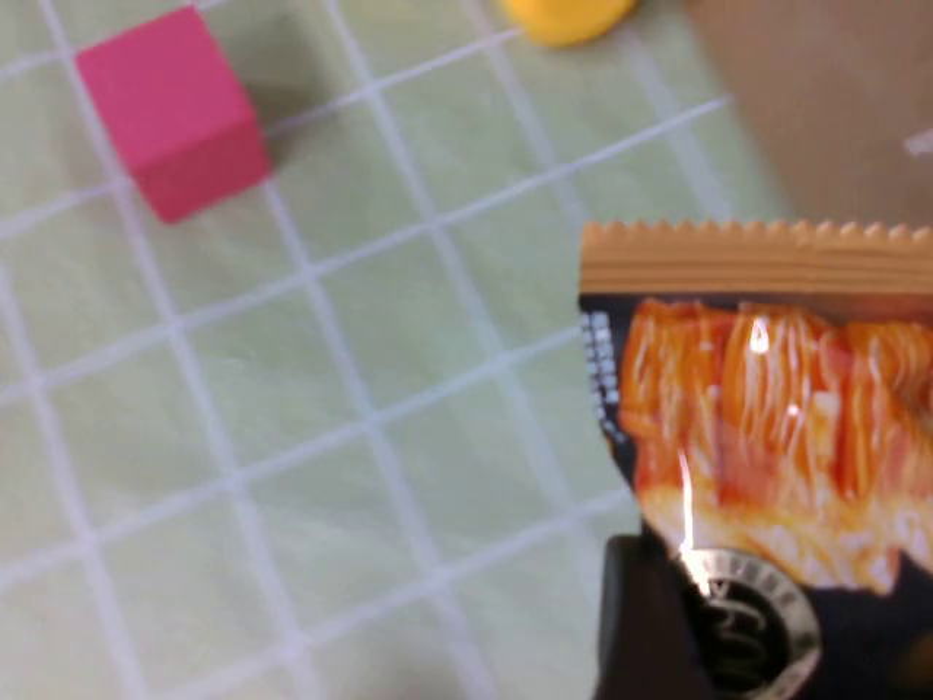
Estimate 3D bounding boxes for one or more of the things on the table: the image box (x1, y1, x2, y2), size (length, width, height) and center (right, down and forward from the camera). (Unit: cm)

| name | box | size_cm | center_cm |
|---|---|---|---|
| pink cube | [76, 7, 271, 222] | [3.9, 3.6, 3.6] | [-8.0, -6.4, 25.3] |

